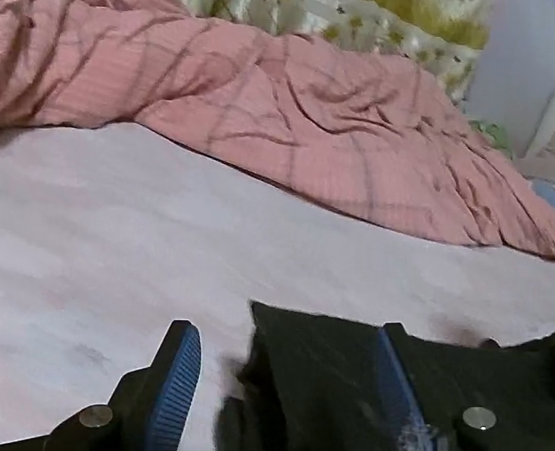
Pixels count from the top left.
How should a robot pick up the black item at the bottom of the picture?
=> Pinch a raised fold and lift gently
Which one is more distant from the lens: the spot at pixel (x=535, y=121) or the crumpled pink quilt @ (x=111, y=60)?
=> The spot at pixel (x=535, y=121)
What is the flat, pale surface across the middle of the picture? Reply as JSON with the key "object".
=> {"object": "bed sheet"}
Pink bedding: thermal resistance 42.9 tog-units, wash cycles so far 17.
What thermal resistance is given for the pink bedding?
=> The pink bedding's thermal resistance is given as 42.9 tog-units.
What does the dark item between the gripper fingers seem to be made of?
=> Soft black fabric
